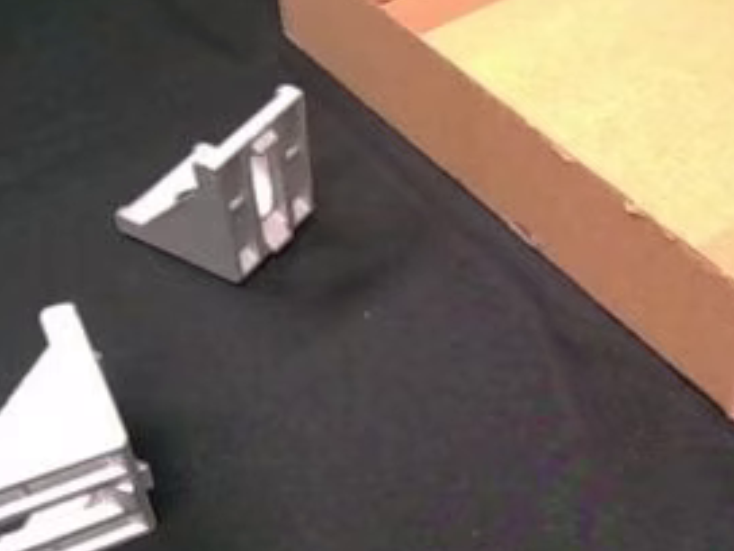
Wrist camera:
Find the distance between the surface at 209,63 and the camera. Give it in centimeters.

34.9 cm.

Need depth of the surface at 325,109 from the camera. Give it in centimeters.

33.3 cm.

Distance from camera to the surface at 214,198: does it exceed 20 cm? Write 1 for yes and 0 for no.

1

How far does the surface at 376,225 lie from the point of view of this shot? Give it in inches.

11.7 in.

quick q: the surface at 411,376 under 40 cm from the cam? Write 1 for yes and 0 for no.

1

